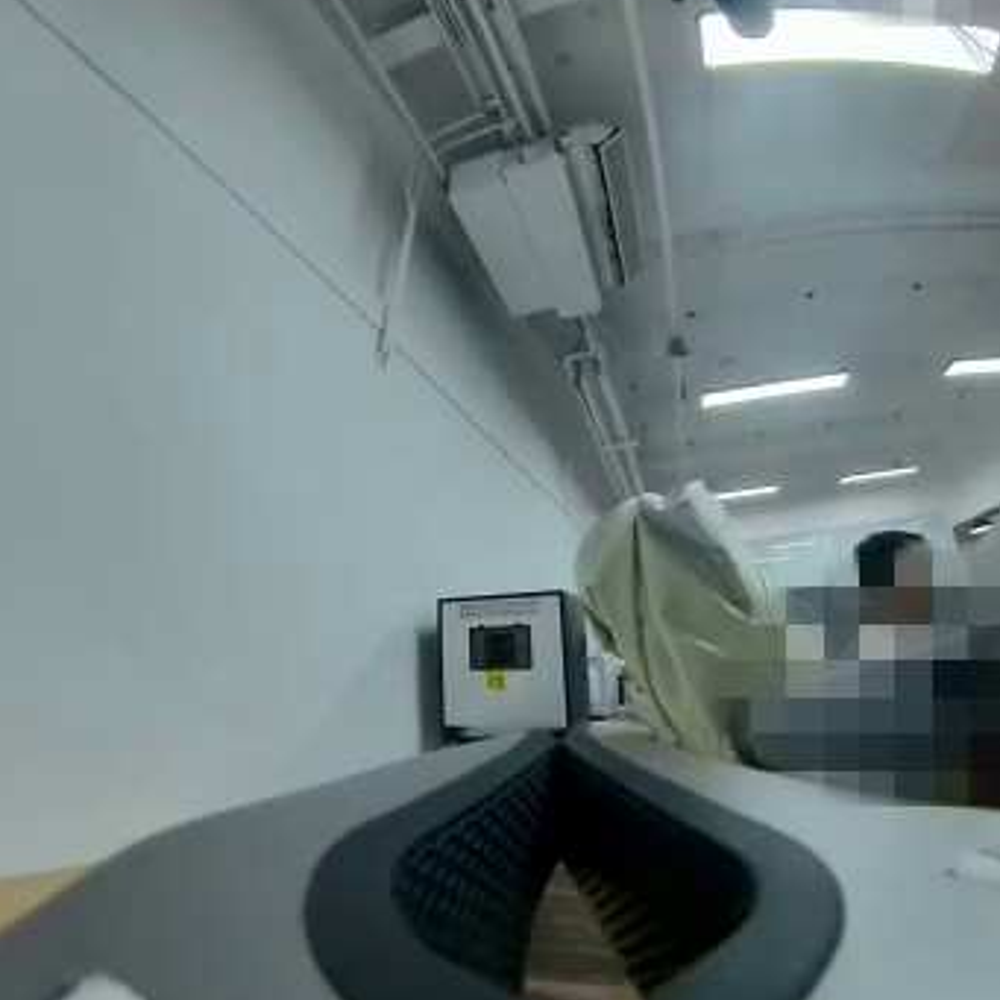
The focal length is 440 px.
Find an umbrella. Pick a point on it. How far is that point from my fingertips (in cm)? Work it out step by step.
Where the fingertips would meet: pixel (585, 716), depth ≈ 11.0 cm
Umbrella: pixel (670, 626), depth ≈ 16.5 cm
Ahead = object depth - fingertip depth = 16.5 - 11.0 = 5.5 cm
Right of the fingertips ≈ 3.7 cm
Down from the fingertips ≈ -1.0 cm
Total distance = √(ahead² + right² + down²) = √(5.5² + 3.7² + (-1.0)²) = 6.7 cm
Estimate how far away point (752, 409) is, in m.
4.855
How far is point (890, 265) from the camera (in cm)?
274.5
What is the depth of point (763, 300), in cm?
325.0
